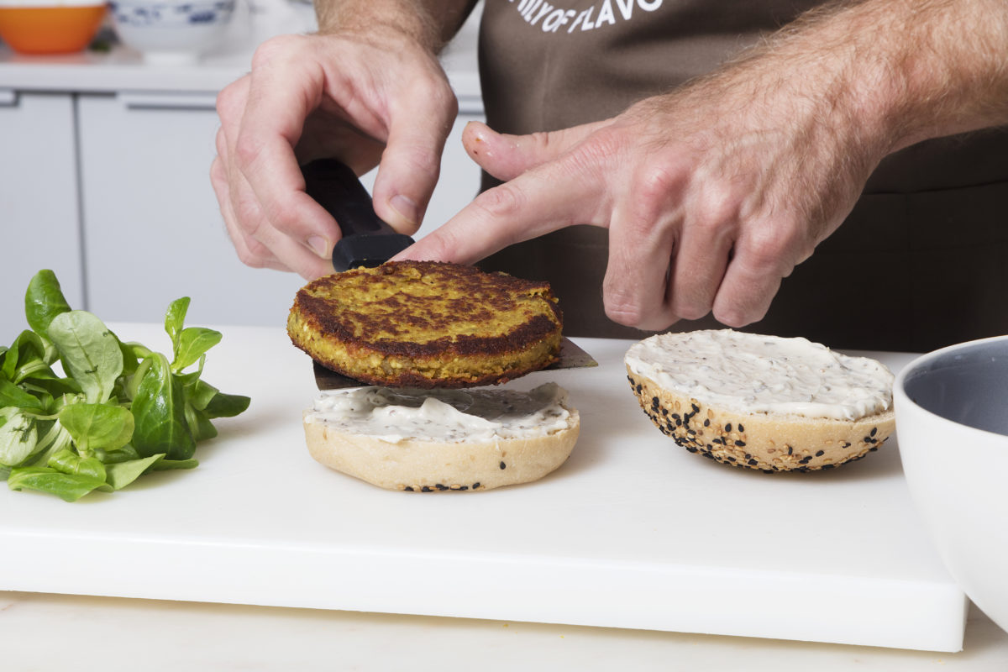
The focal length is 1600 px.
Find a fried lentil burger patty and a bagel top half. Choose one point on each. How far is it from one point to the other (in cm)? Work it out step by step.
Fried lentil burger patty: pixel (427, 326), depth ≈ 61.3 cm
Bagel top half: pixel (763, 398), depth ≈ 61.0 cm
Offset across the image ≈ 13.1 cm
Depth offset = 61.3 - 61.0 = 0.3 cm
Distance = √(offset across the image² + depth offset²) = √(13.1² + 0.3²) = 13.1 cm
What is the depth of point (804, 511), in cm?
58.3
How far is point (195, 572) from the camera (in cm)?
54.6
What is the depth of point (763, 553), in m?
0.551
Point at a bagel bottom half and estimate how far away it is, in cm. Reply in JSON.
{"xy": [442, 458], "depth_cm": 58.8}
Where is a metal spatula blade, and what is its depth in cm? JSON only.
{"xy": [564, 362], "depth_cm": 64.1}
